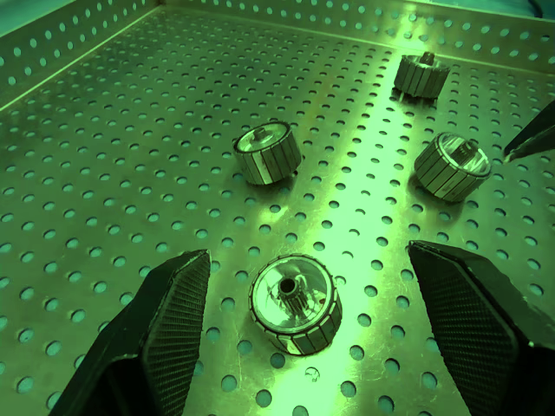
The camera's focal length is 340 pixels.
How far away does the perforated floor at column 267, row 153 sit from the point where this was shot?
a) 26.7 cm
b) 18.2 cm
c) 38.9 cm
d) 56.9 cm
b
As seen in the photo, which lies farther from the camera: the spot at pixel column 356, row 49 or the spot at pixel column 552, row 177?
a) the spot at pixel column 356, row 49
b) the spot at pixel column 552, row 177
a
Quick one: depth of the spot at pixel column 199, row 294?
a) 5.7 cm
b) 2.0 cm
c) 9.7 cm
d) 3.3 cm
c
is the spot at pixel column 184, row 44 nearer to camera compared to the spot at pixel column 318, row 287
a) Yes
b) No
b
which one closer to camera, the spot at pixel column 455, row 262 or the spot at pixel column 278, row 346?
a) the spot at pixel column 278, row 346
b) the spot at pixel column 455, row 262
b
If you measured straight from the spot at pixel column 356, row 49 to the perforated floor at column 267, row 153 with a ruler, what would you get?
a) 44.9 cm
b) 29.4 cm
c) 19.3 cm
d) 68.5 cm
c
